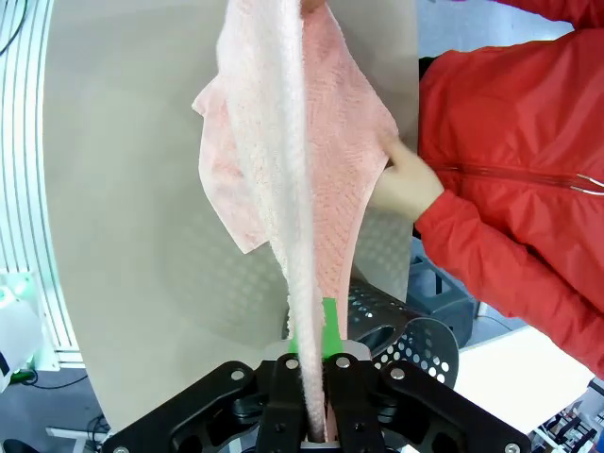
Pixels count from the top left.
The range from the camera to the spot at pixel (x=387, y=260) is 58.8cm.
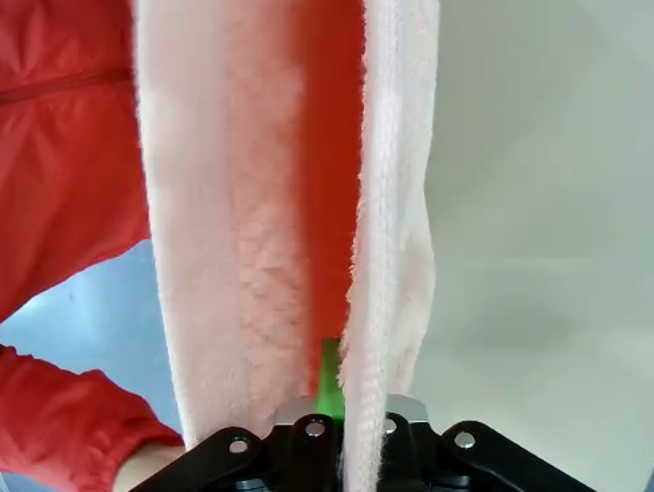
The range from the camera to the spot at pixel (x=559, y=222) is 45.5cm.
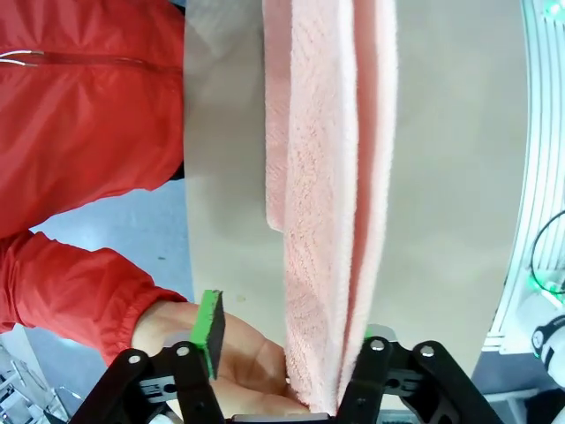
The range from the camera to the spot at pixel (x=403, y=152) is 47.1cm.
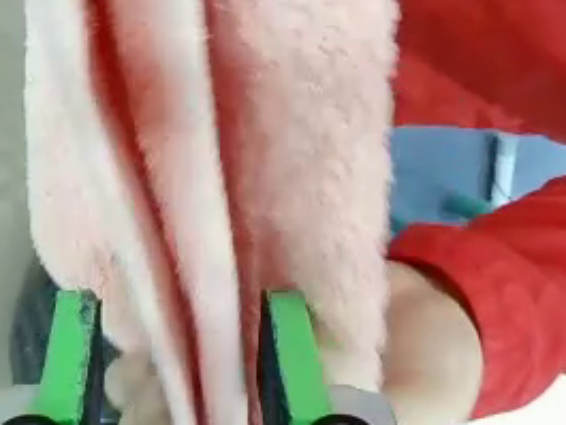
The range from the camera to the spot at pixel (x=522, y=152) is 211.1cm.
